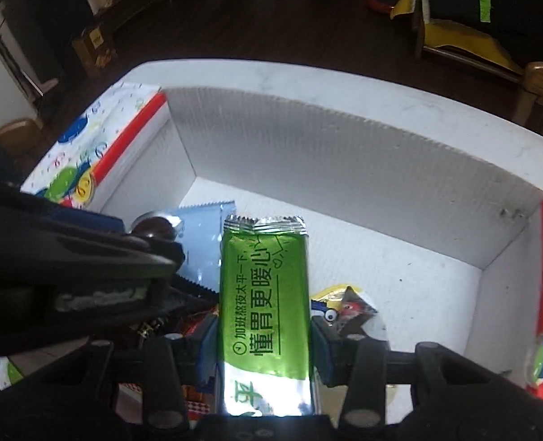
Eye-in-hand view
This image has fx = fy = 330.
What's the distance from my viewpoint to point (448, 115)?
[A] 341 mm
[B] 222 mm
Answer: [A] 341 mm
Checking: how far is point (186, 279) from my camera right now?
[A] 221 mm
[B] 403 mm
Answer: [A] 221 mm
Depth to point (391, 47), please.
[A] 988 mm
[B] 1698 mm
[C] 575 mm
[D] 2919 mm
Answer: [B] 1698 mm
